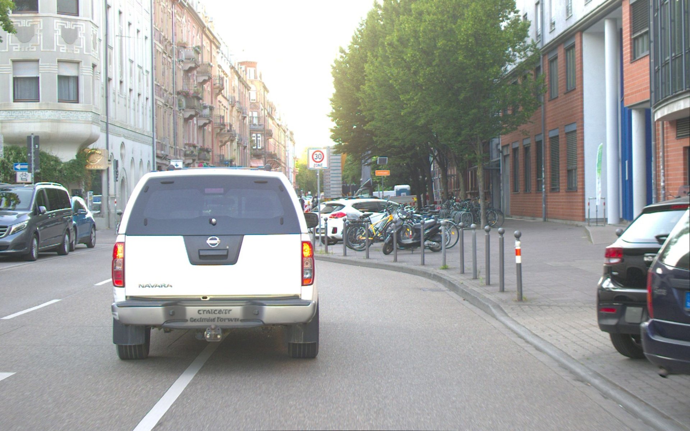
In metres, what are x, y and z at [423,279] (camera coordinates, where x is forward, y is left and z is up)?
(23.40, -1.54, -1.29)

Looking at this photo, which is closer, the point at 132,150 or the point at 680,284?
the point at 680,284

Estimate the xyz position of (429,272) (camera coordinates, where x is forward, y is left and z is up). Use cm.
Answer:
(2483, -176, -123)

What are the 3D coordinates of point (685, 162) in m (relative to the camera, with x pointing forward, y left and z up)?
(32.39, -9.01, 1.28)

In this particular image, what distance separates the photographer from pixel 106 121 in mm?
53064

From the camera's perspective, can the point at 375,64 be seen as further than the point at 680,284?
Yes

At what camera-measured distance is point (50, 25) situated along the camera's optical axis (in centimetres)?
5088

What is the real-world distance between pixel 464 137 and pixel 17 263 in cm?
2261

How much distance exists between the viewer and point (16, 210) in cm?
2926

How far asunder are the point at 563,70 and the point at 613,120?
737 centimetres

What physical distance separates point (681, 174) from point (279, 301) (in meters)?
24.5

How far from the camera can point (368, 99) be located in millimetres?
69668

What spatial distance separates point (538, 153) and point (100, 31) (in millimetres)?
21173

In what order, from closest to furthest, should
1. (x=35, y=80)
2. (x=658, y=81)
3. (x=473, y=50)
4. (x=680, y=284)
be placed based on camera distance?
(x=680, y=284) → (x=658, y=81) → (x=473, y=50) → (x=35, y=80)

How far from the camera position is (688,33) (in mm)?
28724

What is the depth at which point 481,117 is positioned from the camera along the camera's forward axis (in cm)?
4496

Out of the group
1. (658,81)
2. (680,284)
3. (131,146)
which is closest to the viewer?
(680,284)

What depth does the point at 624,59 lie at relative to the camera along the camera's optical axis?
134 feet

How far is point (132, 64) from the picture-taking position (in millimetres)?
63827

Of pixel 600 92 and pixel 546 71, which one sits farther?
pixel 546 71

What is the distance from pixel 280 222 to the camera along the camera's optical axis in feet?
38.1

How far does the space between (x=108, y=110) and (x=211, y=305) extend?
145 ft

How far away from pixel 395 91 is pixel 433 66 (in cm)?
857
